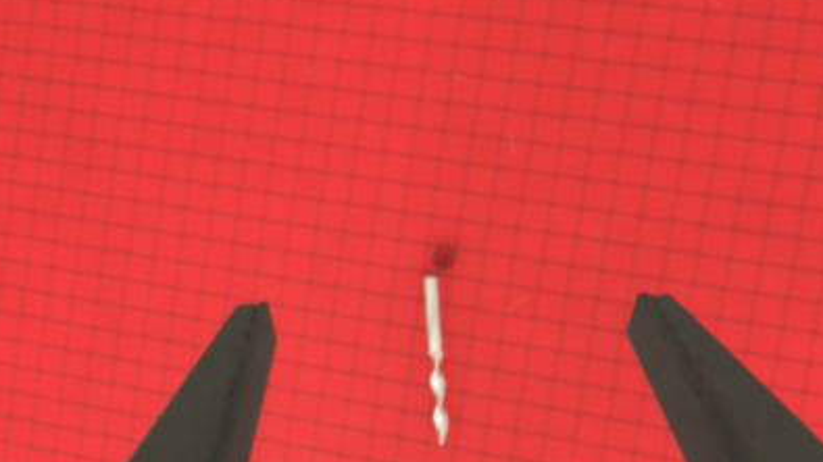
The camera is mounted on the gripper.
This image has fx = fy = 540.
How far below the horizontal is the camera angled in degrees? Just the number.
85

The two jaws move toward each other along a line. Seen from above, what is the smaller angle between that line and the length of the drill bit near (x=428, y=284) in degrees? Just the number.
87

